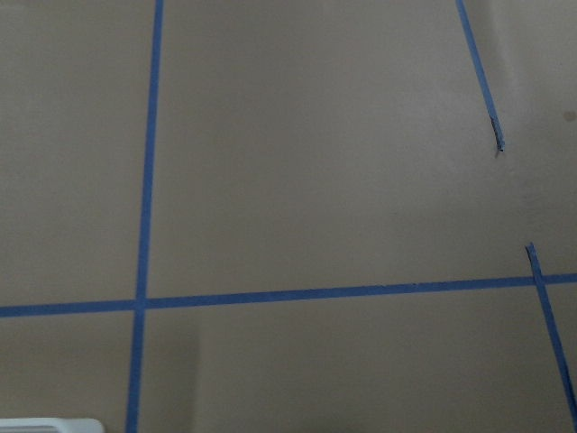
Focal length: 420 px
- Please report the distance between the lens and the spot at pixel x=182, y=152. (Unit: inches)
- About 18.4 inches.
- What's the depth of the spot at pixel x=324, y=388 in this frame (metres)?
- Roughly 0.391 metres.
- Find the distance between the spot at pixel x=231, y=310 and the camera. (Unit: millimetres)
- Maybe 410 millimetres.
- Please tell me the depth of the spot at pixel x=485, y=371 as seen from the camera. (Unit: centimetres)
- Somewhere near 40.7 centimetres.
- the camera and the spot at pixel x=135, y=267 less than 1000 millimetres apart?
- yes
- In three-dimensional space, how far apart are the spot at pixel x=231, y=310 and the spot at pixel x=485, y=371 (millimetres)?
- About 254 millimetres, straight-line.
